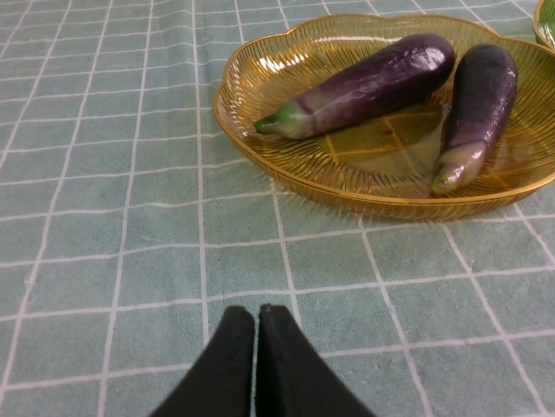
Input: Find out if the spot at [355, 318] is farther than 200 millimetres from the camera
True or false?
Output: true
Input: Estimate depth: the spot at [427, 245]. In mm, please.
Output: 300 millimetres
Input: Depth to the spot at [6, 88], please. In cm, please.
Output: 44.3 centimetres
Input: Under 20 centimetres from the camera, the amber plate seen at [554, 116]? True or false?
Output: false
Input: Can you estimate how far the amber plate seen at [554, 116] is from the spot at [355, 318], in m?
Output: 0.218 metres
